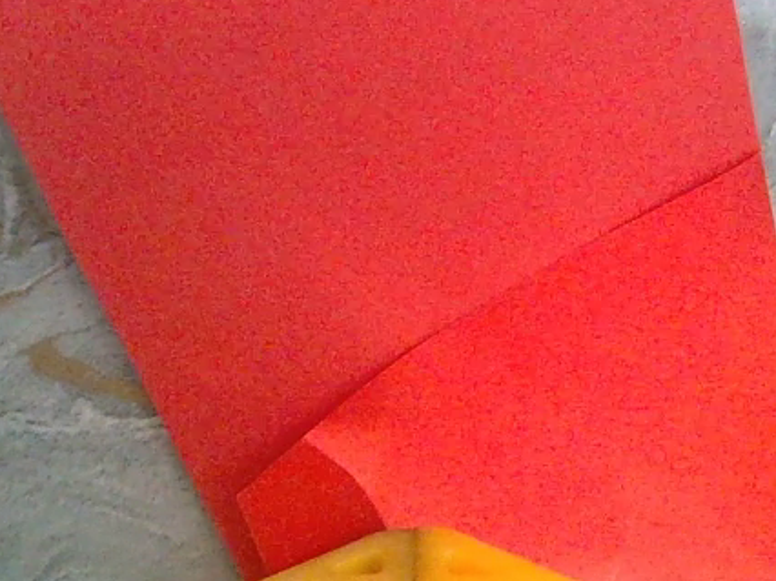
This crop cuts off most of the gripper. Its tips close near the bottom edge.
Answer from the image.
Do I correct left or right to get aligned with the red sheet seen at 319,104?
I'd say left.

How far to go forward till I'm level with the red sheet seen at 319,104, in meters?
Looks like 0.012 m.

